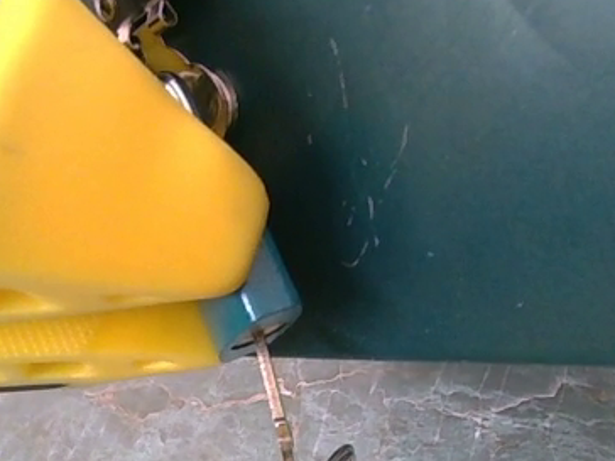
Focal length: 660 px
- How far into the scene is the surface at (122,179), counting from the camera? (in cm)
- Around 7.1 centimetres.
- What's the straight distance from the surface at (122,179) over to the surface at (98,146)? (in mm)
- I'd say 4 millimetres.
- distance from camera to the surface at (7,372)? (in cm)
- The surface at (7,372) sits about 9.0 centimetres away.
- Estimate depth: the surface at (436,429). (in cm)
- About 17.5 centimetres.
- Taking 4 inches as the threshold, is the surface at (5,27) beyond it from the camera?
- No
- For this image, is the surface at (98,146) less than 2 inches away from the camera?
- No
